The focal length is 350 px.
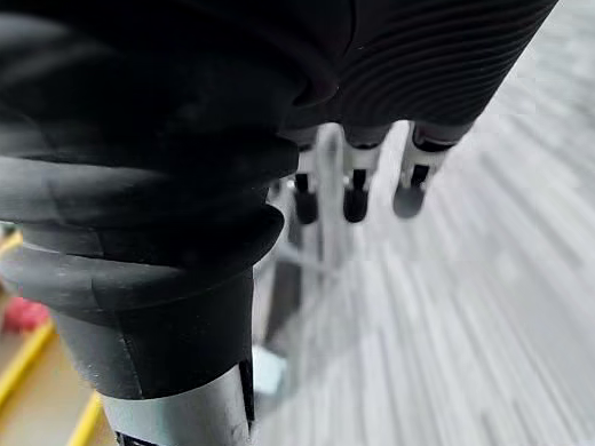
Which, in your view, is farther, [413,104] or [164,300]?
[413,104]

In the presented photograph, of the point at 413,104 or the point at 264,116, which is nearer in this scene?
the point at 264,116

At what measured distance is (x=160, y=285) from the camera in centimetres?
6.2

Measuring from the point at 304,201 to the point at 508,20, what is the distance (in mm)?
100

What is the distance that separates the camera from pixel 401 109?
0.094 meters

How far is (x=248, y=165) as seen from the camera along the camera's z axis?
0.065 meters

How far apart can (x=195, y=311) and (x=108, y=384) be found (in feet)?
0.082

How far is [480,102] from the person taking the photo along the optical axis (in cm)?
9.7

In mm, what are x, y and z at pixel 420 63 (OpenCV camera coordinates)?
(26, -34, 77)

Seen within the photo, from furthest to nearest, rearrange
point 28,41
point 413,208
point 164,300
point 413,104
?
point 413,208
point 413,104
point 164,300
point 28,41

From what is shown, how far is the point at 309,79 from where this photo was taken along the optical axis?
0.226ft

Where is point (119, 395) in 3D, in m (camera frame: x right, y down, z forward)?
(-0.038, 0.037, 0.072)

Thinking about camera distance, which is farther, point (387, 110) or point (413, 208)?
point (413, 208)

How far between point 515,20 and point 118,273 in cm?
9.0

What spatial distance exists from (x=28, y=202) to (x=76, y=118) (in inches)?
0.64

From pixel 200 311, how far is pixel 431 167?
0.110 m

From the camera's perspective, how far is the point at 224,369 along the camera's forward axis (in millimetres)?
80

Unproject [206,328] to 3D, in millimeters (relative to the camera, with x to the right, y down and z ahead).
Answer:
(-19, 23, 73)

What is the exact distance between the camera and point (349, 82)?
8.3cm

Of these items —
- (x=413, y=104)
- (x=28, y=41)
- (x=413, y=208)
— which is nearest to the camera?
(x=28, y=41)

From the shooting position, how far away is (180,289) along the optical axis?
64 millimetres

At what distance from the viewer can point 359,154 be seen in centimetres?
14.1

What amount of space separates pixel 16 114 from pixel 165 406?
61mm
